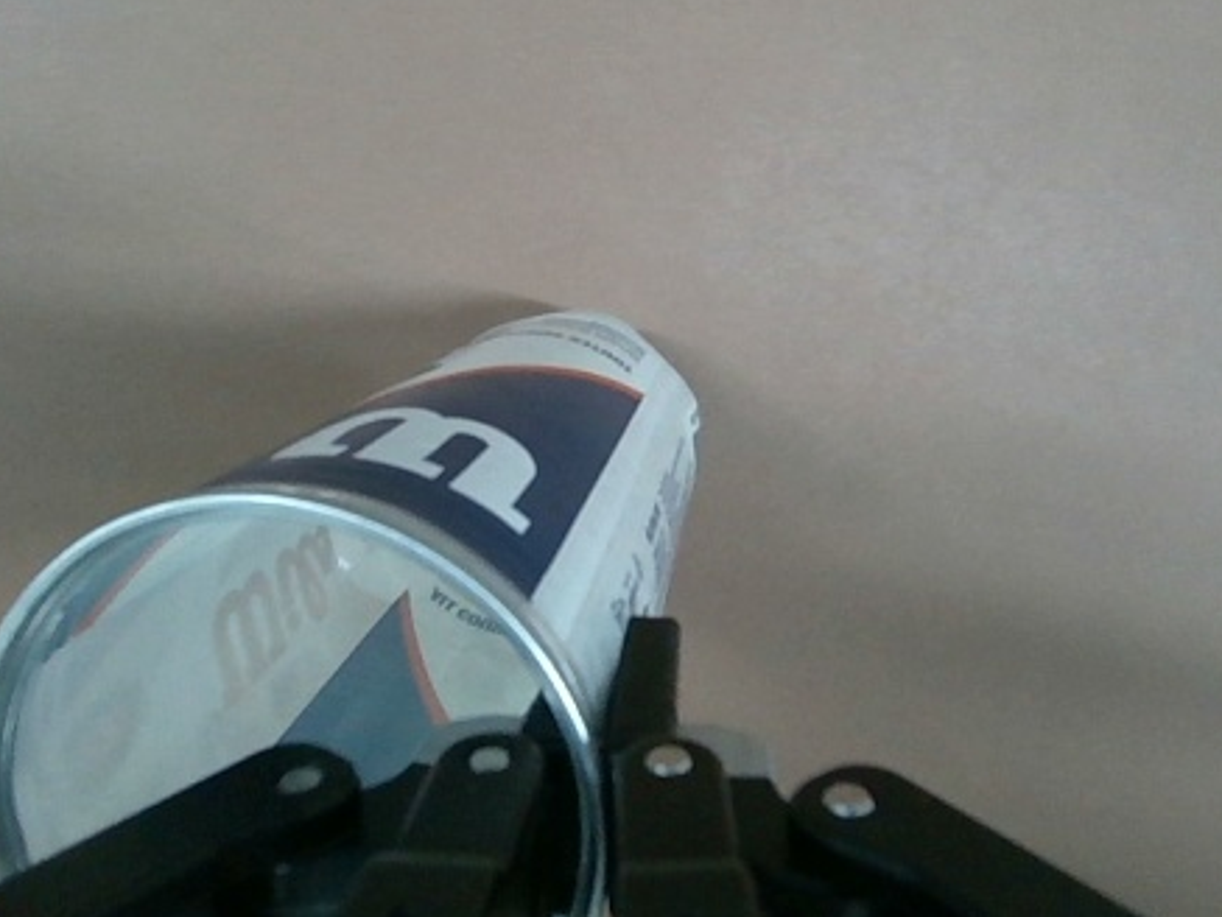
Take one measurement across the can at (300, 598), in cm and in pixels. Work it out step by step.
True size ~ 7.1 cm
Edge pixels: (51, 562), (618, 646)
Size in pixels = sqrt((618 - 51)**2 + (646 - 562)**2) = 573 px
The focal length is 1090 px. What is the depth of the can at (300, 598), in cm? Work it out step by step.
Depth = focal length * true size / size in pixels = 1090 * 7.1 / 573 = 13.5 cm
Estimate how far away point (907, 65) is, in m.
0.359
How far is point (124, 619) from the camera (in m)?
0.153
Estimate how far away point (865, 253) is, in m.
0.363
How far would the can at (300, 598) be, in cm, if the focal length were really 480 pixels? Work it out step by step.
Depth = focal length * true size / size in pixels = 480 * 7.1 / 573 = 5.9 cm
